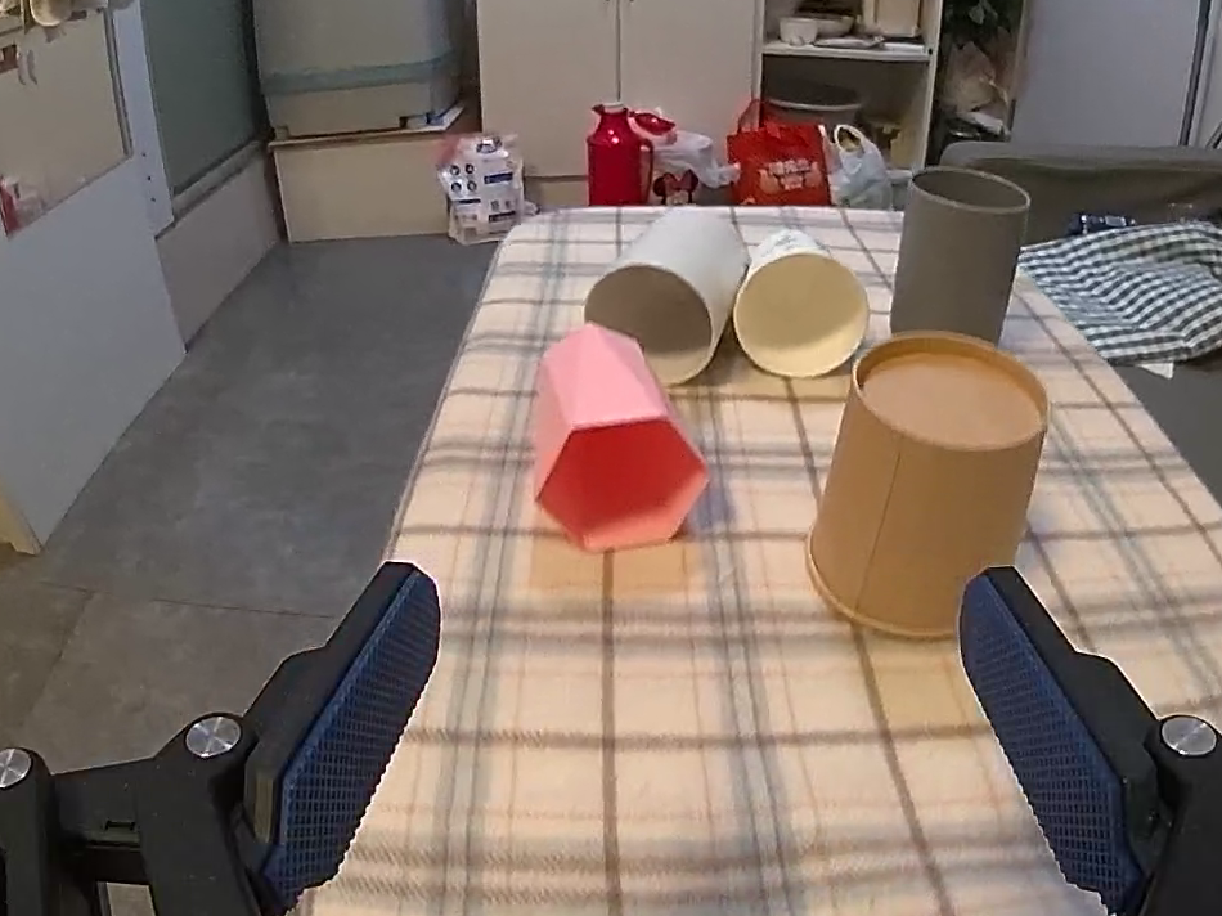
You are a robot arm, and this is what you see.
- Is the sign of range_to(the brown paper cup at 944,421) minus range_to(the grey cup at 966,219) negative or positive?
- negative
- Working up from the photo's lower edge, would the grey cup at 966,219 be met sooner than the brown paper cup at 944,421?
- no
- Which direction of camera yaw, right or left, would bring the grey cup at 966,219 closer to the middle of the image?
- right
